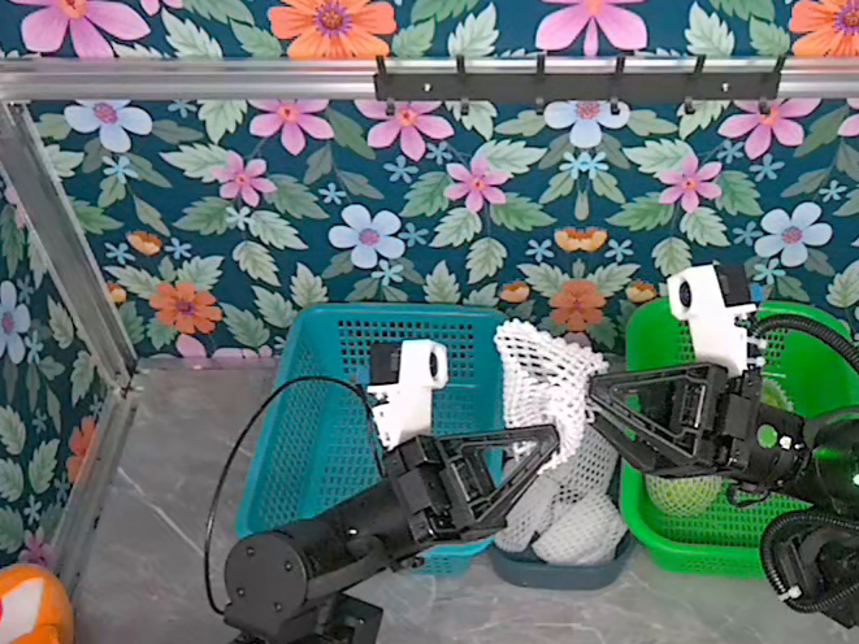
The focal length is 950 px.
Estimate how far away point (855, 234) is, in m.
1.121
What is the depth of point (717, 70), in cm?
94.6
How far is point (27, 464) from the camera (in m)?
1.074
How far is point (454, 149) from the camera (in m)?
1.030
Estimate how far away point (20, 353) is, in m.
1.056
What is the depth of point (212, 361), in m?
1.260
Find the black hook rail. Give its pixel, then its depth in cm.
(463, 83), 94.0 cm
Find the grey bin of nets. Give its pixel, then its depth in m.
(511, 568), 1.011 m
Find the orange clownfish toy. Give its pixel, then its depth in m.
(18, 617), 0.907 m
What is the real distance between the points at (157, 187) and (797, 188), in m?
0.717
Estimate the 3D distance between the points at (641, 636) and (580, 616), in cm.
6.7
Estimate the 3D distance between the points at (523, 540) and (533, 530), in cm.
2.0
